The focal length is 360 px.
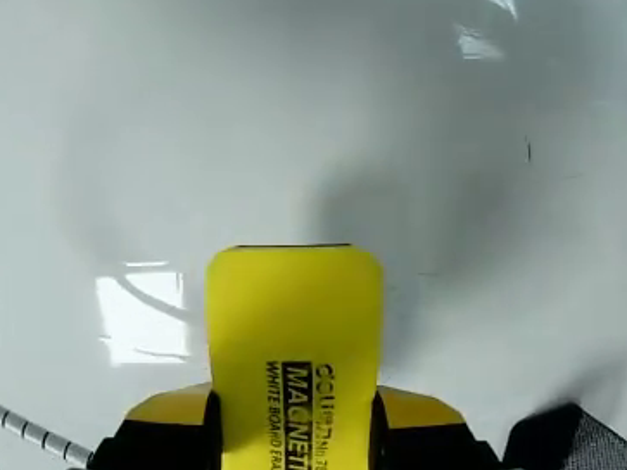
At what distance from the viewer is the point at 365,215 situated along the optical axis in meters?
0.192

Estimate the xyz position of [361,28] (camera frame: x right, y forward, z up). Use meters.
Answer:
(0.029, 0.185, 0.119)

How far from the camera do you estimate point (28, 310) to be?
0.600 ft

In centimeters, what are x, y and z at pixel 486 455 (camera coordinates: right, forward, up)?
(3.9, 6.4, -4.9)

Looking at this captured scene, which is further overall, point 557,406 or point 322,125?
point 557,406

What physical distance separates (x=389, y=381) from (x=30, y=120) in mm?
280

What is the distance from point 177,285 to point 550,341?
0.800ft

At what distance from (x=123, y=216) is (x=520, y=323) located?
0.250m

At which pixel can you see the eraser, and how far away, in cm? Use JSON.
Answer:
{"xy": [296, 330], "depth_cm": 9.6}

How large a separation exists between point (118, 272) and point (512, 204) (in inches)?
9.27

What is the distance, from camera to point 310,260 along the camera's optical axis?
0.319 feet

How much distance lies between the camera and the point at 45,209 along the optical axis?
180 millimetres

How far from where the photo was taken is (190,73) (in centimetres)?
18.1

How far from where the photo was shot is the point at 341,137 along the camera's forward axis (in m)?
0.189

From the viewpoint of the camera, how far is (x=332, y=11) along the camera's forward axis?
0.602 ft

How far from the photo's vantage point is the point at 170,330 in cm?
19.0

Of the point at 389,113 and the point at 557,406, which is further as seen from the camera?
the point at 557,406
